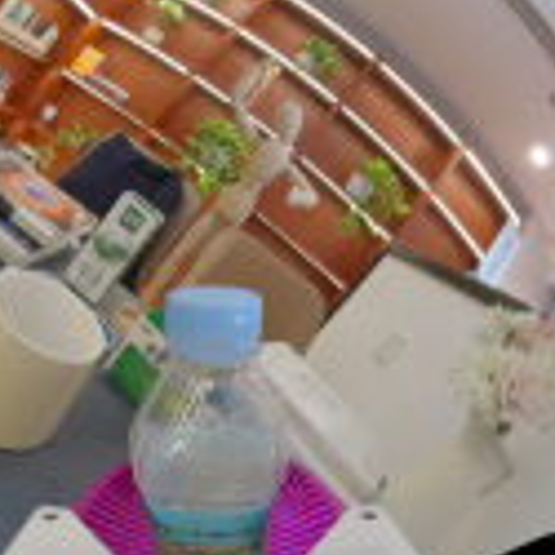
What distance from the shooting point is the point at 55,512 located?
0.08m

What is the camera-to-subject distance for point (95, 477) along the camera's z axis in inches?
8.99

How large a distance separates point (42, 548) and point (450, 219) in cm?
276.2

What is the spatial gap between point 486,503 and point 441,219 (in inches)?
94.64

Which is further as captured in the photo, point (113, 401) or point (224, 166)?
point (224, 166)

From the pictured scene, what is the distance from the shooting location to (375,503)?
1.337 feet

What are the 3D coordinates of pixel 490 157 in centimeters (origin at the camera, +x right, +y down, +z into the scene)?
(158.0, -85.7, 237.8)

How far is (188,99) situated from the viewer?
2273 millimetres

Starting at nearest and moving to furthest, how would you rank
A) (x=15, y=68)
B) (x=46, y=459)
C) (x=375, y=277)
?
1. (x=46, y=459)
2. (x=375, y=277)
3. (x=15, y=68)

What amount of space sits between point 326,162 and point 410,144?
0.62 m

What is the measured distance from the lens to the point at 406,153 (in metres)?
2.43

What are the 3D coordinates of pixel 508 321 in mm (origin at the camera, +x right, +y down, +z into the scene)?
(307, 52, 437)

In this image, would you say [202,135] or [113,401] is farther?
[202,135]

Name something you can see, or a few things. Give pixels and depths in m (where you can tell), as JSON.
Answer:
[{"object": "cream-coloured cup", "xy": [24, 357], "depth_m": 0.165}, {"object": "clear plastic water bottle", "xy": [210, 468]}]

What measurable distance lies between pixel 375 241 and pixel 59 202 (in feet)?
7.45

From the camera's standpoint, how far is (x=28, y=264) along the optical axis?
36.9 cm

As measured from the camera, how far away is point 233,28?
2.02m

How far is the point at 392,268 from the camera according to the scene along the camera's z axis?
4.123 feet
